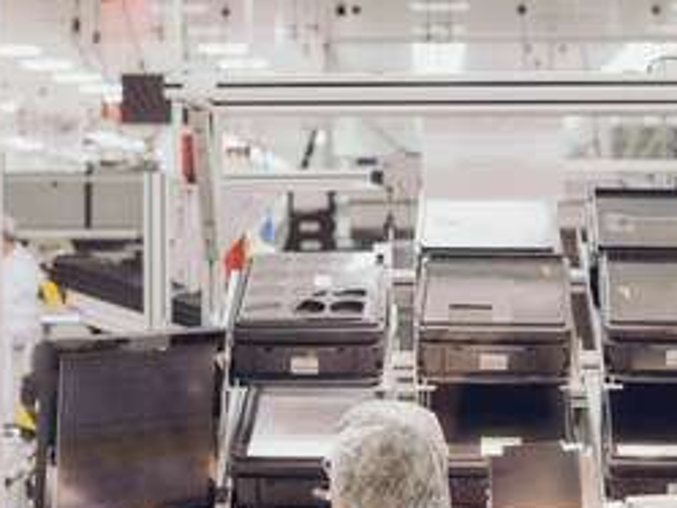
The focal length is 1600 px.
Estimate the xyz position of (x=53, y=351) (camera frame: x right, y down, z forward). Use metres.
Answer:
(-0.54, 0.19, 3.08)

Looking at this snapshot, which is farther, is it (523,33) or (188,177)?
(523,33)

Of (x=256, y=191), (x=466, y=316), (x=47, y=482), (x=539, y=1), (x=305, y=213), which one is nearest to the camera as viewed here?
(x=47, y=482)

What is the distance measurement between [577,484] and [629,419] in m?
0.52

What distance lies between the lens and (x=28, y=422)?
6410 mm

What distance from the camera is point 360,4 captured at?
15671mm

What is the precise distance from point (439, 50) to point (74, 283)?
12.9 metres

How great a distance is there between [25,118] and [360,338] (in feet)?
45.0

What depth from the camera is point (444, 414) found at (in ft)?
12.2

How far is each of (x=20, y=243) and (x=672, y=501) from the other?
4151 mm

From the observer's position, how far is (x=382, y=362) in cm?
373

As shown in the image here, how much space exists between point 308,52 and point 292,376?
40.7ft

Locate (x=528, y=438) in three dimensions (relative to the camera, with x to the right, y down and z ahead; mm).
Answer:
(435, 422, 3633)

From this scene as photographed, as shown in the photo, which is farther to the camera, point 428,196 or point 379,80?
point 428,196

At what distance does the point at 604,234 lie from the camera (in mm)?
3852

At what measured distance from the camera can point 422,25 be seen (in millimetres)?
16967

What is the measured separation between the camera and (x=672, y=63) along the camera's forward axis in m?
3.57

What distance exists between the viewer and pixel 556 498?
3.17 m

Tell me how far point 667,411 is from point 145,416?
122 cm

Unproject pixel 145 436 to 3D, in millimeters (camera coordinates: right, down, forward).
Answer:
(-389, 369, 3265)

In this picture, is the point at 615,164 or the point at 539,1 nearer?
the point at 615,164

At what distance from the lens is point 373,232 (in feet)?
21.9

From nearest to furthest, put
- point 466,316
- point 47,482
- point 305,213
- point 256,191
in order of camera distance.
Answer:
point 47,482, point 466,316, point 256,191, point 305,213
